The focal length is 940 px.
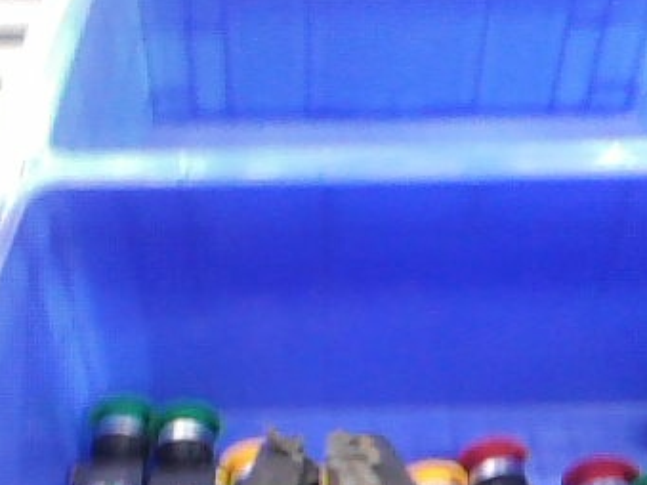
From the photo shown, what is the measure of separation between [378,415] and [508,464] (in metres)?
0.084

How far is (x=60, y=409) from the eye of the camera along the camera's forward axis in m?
0.444

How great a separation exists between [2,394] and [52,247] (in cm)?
8.4

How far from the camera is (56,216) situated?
1.397ft

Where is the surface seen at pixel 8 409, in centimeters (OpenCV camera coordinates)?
(-12.6, 6.7, 37.5)

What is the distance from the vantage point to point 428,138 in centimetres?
71.9

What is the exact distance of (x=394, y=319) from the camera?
0.476 metres

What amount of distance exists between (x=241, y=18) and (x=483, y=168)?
0.318 meters

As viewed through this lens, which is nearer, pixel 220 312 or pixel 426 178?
pixel 426 178

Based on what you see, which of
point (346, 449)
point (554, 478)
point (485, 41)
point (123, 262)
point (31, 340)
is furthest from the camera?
point (485, 41)

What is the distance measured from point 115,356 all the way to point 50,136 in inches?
4.50

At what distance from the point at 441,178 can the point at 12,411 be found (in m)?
0.209

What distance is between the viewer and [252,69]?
71.0 cm

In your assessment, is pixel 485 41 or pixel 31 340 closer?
pixel 31 340

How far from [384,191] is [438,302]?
0.074 metres

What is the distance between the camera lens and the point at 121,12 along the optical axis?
653 mm

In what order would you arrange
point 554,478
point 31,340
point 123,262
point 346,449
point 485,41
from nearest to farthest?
point 346,449 < point 31,340 < point 123,262 < point 554,478 < point 485,41

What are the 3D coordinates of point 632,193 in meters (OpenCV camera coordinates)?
(0.142, -0.022, 0.435)

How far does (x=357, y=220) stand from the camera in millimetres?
438

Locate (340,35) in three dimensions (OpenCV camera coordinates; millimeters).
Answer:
(12, -150, 694)

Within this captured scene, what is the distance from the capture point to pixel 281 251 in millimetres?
447

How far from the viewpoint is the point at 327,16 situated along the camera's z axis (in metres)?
0.686
